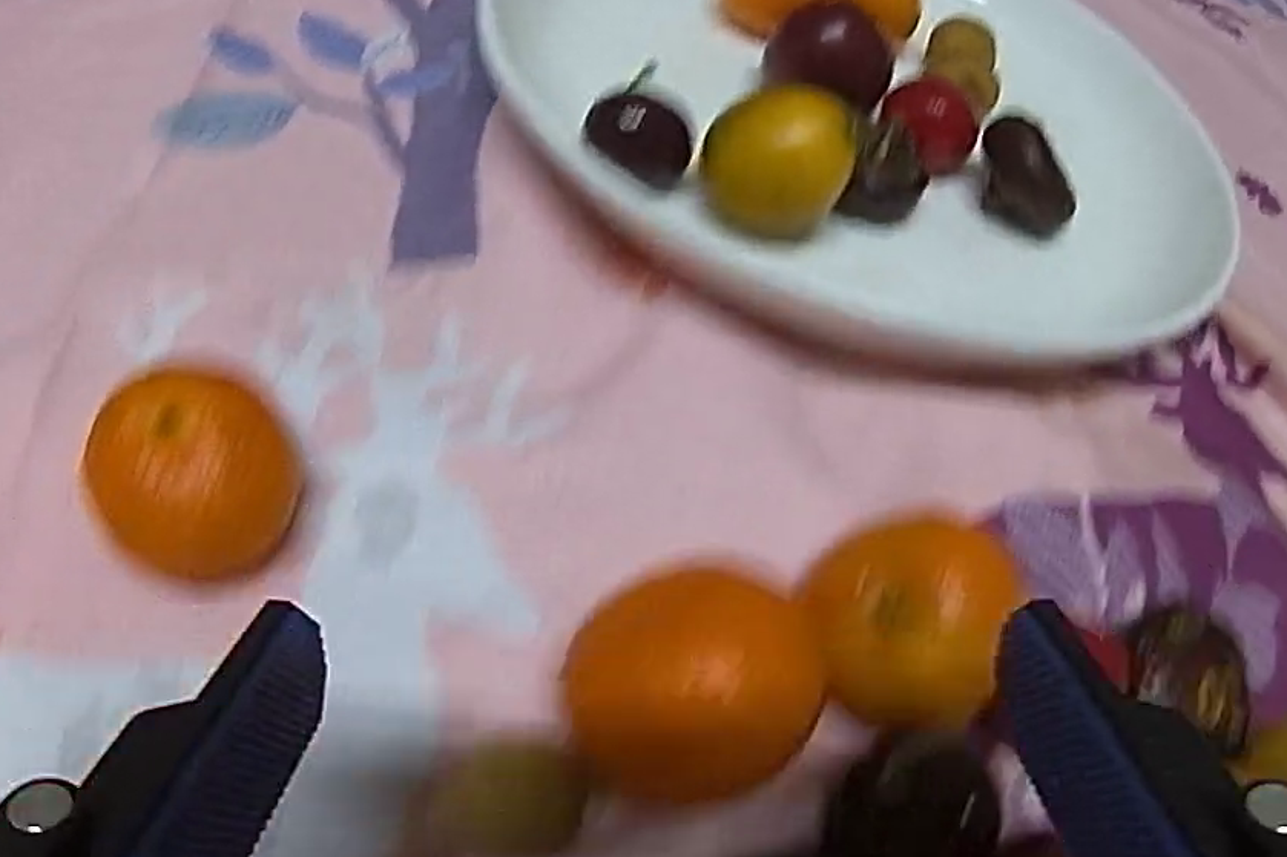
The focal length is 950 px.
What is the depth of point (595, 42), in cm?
29.7
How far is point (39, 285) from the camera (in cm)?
20.0
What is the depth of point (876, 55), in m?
0.274
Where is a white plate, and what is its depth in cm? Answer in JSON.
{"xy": [1163, 155], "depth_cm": 30.4}
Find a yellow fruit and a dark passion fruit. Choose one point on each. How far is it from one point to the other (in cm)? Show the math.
Yellow fruit: pixel (780, 160), depth ≈ 23.0 cm
Dark passion fruit: pixel (1028, 170), depth ≈ 26.3 cm
Difference across the image ≈ 8.1 cm
Depth difference = 26.3 − 23.0 = 3.3 cm
Distance = √(difference across the image² + depth difference²) = √(8.1² + 3.3²) = 8.7 cm
